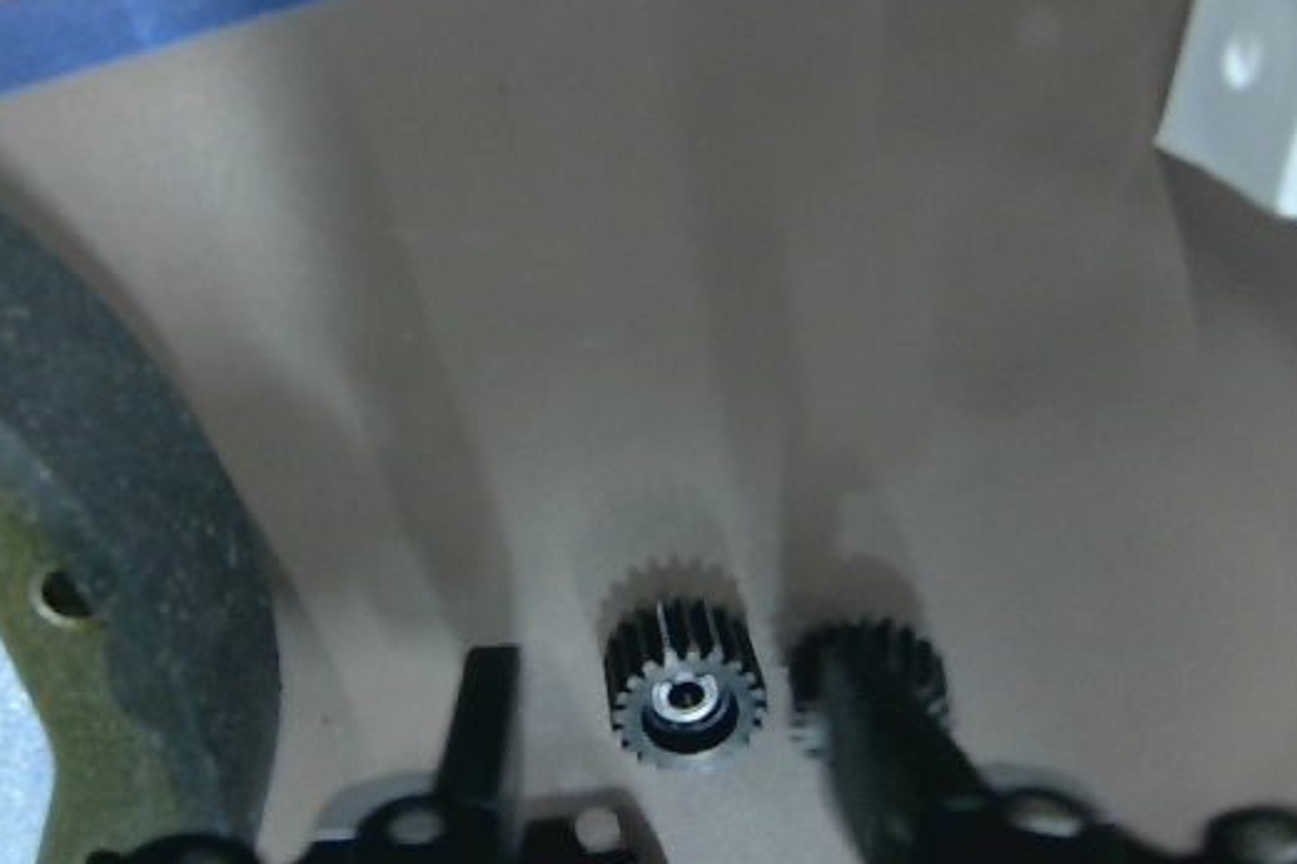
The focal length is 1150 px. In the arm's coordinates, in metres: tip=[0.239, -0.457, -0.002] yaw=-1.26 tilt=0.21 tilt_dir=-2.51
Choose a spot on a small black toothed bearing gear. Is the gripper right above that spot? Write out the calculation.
Small black toothed bearing gear: at (685, 685)
Spot straight below the gripper: (673, 712)
Error right in the image: about 0.002 m
Error up in the image: about 0.004 m
Image right, in the arm's axes = (cos(yaw), sin(yaw)) = (cos(-1.26), sin(-1.26)) = (0.306, -0.952)
Image up, in the arm's axes = (-sin(yaw), cos(yaw)) = (0.952, 0.306)
Move = error right * image right + error up * image up = 0.002 * (0.306, -0.952) + 0.004 * (0.952, 0.306) = (0.004, -0.001) m
Target = tip + move = (0.239, -0.457) + (0.004, -0.001) = (0.243, -0.458) m
Length of the move = sqrt(0.004^2 + (-0.001)^2) = 0.004 m
Lined up (within 0.02 m)? 0.004 < 0.02, so yes
